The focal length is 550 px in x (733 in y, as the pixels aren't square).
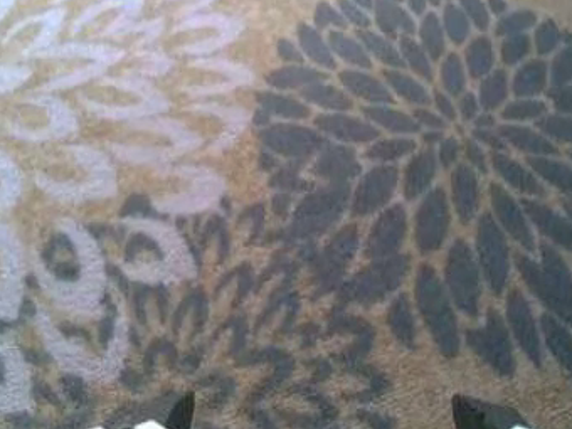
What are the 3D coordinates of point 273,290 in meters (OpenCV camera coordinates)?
(-0.009, 0.041, 0.392)

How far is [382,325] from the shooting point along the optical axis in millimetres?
379

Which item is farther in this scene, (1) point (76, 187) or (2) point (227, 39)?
(2) point (227, 39)

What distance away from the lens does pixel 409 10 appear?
0.573 metres

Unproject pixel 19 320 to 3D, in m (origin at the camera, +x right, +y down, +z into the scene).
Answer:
(-0.183, 0.055, 0.377)

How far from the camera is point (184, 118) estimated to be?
484 mm

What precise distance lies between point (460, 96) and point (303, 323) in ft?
0.786

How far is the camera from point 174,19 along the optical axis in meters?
0.558

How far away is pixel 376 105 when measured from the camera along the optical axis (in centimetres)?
49.7

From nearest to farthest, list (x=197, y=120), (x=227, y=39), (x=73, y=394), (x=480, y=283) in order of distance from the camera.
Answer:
1. (x=73, y=394)
2. (x=480, y=283)
3. (x=197, y=120)
4. (x=227, y=39)

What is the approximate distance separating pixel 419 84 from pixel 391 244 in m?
0.153

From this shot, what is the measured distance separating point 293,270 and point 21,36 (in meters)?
0.339

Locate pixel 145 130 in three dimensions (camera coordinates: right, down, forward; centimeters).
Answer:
(-12.1, -5.4, 47.4)

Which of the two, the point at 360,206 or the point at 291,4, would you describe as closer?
the point at 360,206

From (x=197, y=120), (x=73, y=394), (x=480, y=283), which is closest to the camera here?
(x=73, y=394)

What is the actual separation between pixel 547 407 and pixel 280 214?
0.214m

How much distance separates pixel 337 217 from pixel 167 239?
0.131m

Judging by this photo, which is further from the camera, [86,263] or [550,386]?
[86,263]

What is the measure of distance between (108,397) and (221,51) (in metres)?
0.282

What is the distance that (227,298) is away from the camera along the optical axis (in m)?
0.388

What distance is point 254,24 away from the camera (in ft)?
1.824

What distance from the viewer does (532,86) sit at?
1.685ft

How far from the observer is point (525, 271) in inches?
15.88
